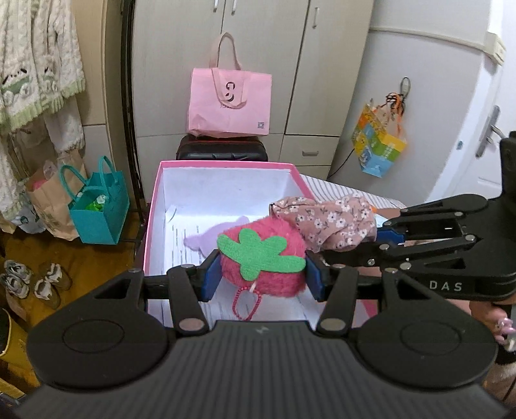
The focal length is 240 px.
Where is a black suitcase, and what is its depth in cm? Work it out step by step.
Pixel: (244, 149)
Endpoints: (178, 146), (264, 148)
Apparent size = sqrt((264 - 178)**2 + (148 - 146)**2) = 86 px
Real size ~ 34.1 cm
Distance = focal length * real size / apparent size = 240 * 34.1 / 86 = 95.2 cm
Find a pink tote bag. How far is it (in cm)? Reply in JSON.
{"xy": [230, 102], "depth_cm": 84.8}
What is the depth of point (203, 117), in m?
0.83
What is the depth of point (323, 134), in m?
1.21
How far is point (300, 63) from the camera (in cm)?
92.7
